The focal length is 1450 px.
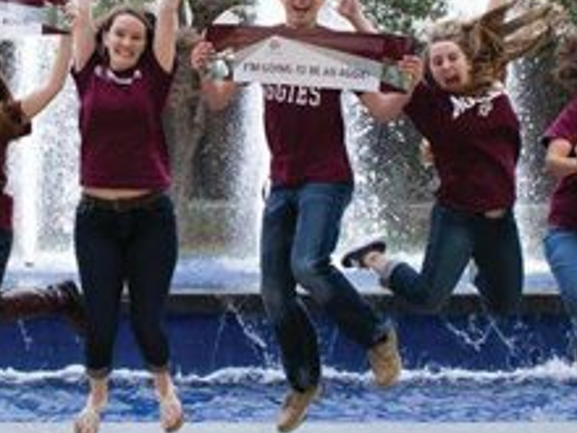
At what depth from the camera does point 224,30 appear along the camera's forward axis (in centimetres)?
669

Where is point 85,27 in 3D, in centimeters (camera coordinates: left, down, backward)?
(93, -86, -658)

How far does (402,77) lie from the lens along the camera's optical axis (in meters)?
6.91

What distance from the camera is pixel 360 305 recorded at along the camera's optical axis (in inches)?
276

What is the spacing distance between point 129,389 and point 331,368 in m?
1.69

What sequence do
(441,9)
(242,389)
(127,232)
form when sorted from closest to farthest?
(127,232) → (242,389) → (441,9)

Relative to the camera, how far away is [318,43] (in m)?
6.74

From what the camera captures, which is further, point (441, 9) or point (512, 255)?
point (441, 9)

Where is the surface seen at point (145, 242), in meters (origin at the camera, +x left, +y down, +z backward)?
(0.64, 0.12, -6.51)

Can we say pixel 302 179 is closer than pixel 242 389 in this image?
Yes

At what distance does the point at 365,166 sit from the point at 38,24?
21881mm

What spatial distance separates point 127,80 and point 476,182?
1.92m

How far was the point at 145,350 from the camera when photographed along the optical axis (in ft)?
21.7

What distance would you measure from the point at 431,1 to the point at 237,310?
15281mm

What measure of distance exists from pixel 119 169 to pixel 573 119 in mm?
2591

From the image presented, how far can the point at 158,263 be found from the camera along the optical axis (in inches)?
257

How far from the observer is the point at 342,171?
6942 mm

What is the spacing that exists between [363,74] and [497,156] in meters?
0.98

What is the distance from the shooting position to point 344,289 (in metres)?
6.92

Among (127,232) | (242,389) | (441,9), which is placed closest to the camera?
(127,232)

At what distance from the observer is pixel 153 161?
6.47m

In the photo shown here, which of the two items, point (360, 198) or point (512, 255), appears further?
point (360, 198)

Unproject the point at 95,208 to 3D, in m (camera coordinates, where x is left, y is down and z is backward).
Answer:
(0.87, -0.03, -6.51)
